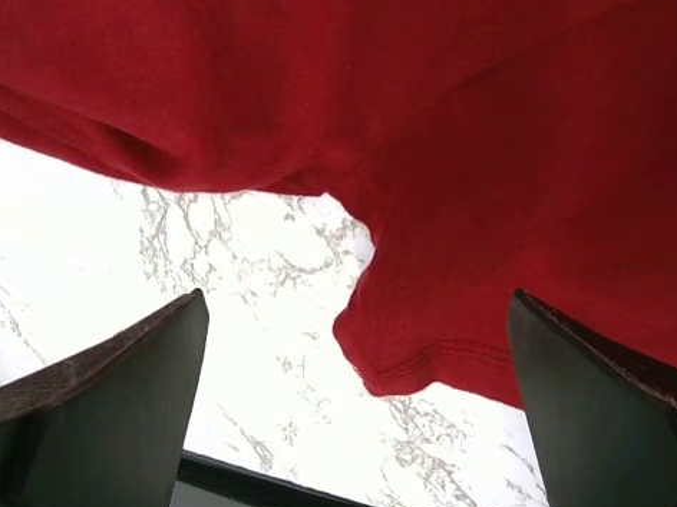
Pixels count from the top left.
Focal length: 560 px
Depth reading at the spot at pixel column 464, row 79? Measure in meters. 0.137 m.
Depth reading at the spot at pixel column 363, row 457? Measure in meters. 0.260 m.
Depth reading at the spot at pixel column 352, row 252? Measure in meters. 0.192 m.
